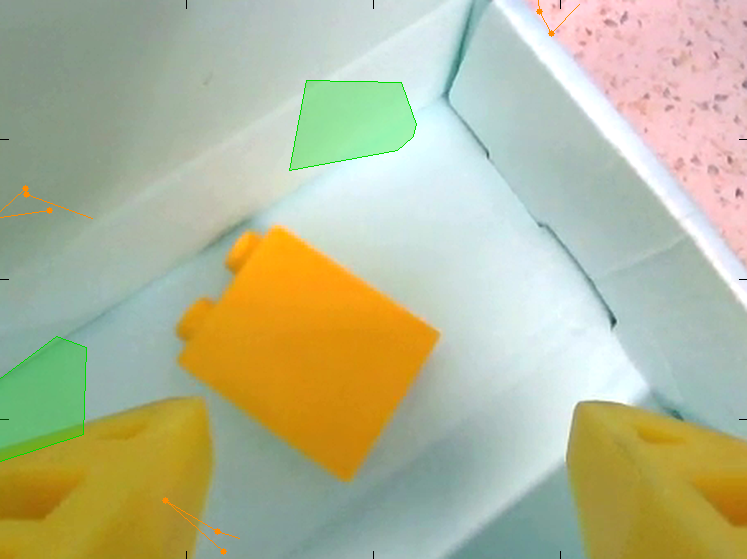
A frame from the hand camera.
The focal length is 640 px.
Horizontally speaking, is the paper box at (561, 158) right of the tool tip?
yes
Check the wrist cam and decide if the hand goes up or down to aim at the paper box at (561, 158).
Looks like up.
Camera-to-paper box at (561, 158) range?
Roughly 5 inches.
